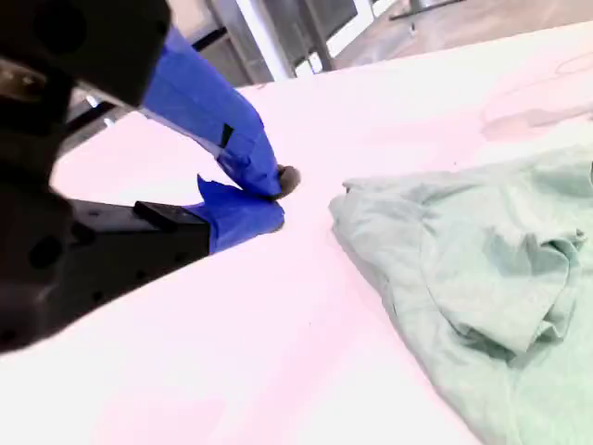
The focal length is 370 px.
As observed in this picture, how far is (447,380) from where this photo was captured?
0.14 m

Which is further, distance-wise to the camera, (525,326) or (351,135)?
(351,135)

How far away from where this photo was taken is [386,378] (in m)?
0.16

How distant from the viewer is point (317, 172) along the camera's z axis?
302 mm

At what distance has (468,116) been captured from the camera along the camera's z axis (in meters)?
0.26

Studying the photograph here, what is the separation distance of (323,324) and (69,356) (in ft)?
0.68

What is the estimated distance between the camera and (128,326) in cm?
26.7

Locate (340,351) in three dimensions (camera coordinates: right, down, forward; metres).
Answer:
(0.020, 0.061, 0.178)

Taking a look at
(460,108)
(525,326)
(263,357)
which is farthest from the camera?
(460,108)

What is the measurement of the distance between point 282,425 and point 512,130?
0.717 ft

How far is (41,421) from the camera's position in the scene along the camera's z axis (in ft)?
0.77

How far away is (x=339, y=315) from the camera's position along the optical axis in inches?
7.63

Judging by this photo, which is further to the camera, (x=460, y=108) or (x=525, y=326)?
(x=460, y=108)

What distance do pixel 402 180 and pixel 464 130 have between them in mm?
74

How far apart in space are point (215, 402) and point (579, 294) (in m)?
0.17

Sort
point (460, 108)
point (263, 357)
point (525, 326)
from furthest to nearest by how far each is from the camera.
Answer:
point (460, 108), point (263, 357), point (525, 326)

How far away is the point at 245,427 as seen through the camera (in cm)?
17.1

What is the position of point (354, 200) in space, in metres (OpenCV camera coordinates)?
(0.033, -0.016, 0.220)

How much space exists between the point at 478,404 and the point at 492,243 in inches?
2.95

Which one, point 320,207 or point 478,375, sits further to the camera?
point 320,207

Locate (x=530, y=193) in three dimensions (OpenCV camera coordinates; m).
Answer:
(0.118, -0.018, 0.186)

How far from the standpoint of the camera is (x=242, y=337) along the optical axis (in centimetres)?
21.2

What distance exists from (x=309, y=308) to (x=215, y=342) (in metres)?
0.06
